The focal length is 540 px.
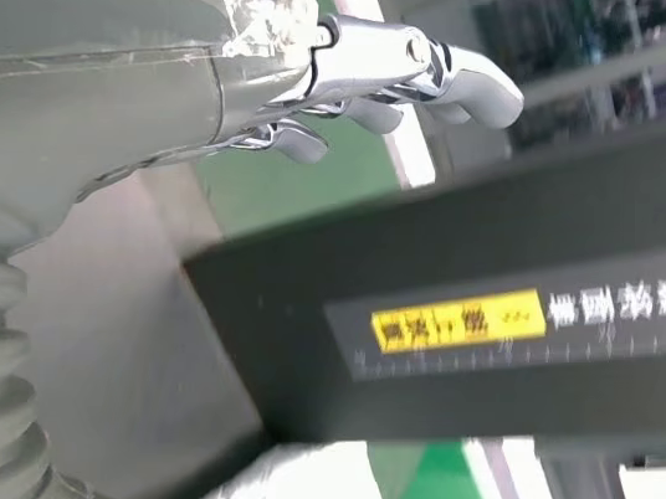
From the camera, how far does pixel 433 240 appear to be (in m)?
0.26

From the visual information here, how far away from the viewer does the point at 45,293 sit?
28.1 cm

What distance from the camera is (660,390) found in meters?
0.23

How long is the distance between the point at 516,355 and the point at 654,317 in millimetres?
68

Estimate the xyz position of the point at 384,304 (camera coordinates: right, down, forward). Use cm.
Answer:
(2.9, 3.0, 29.2)

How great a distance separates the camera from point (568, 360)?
25.1 centimetres

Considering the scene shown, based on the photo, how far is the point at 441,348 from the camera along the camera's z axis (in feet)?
0.93

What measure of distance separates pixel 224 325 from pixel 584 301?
0.23m

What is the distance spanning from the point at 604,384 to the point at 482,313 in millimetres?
68

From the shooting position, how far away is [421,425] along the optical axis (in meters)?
0.31

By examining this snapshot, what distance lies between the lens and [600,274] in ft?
0.75

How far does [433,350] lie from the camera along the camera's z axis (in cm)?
28.7

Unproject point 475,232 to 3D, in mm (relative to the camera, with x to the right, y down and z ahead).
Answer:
(68, -8, 252)

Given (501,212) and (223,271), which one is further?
(223,271)

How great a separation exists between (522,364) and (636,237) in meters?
0.09

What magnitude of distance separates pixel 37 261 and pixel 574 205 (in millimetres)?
259

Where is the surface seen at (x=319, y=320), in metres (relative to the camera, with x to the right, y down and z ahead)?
(-0.007, 0.042, 0.318)

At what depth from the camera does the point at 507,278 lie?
0.25 metres

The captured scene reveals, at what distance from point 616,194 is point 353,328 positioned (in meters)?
0.16
